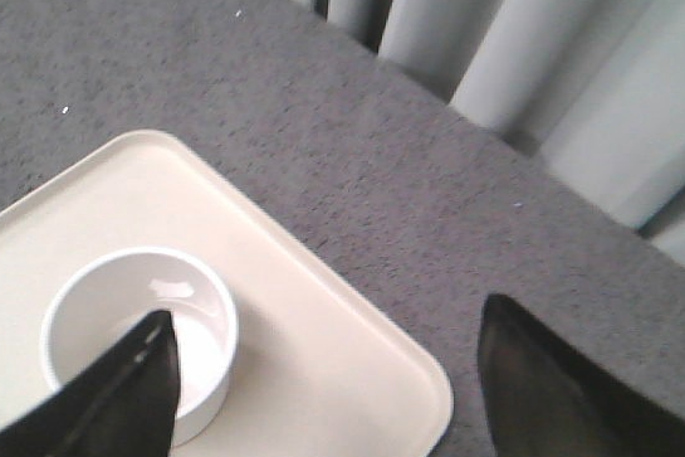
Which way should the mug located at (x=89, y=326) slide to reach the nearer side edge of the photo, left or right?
Left
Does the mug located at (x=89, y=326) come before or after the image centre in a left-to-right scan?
Before
